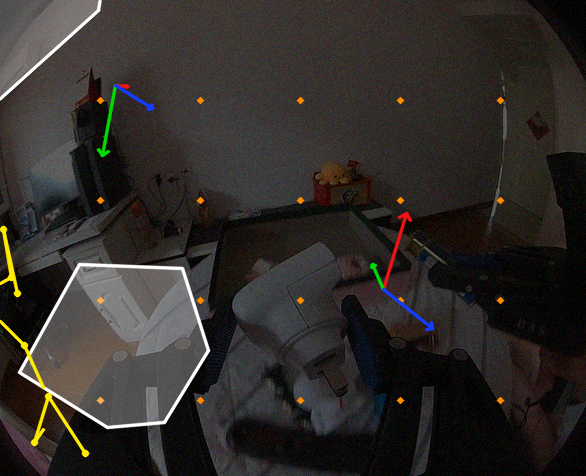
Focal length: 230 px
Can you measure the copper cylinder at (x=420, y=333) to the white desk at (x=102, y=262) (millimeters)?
The 3D distance between the copper cylinder at (x=420, y=333) and the white desk at (x=102, y=262) comes to 1117 mm.
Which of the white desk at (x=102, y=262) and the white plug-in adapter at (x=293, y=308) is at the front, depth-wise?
Weighing the white desk at (x=102, y=262) against the white plug-in adapter at (x=293, y=308) for camera distance, the nearer is the white plug-in adapter.
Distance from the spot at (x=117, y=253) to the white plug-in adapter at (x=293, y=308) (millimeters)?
The distance of the white plug-in adapter at (x=293, y=308) from the spot at (x=117, y=253) is about 1074 mm.
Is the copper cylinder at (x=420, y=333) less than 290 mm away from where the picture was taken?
yes
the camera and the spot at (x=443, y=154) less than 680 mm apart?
no
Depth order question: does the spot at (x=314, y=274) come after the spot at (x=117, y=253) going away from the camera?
no
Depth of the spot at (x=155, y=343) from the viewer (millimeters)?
Seen from the camera, the spot at (x=155, y=343) lies at a depth of 261 mm.
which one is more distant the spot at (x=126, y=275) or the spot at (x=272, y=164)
Out of the spot at (x=126, y=275) and the spot at (x=272, y=164), the one further from the camera is the spot at (x=272, y=164).
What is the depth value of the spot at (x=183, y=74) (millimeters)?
From where the picture was taken, the spot at (x=183, y=74) is about 907 mm away.
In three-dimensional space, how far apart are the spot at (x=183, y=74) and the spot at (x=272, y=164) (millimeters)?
The real-world distance between the spot at (x=183, y=74) and the spot at (x=272, y=164) is approximately 787 mm.
